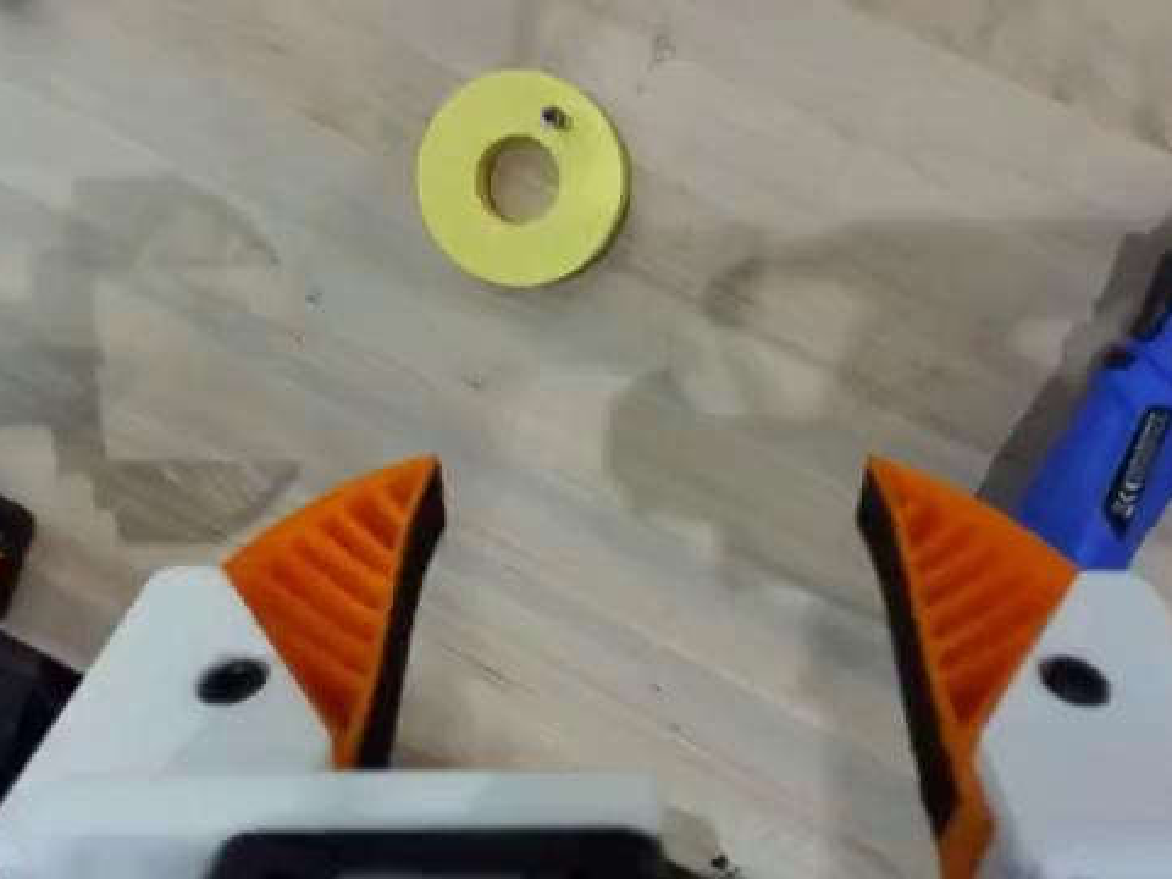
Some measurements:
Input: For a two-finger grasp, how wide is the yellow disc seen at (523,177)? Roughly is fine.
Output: It measures about 90 millimeters.
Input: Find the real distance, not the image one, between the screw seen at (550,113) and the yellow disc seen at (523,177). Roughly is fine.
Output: roughly 35 millimeters
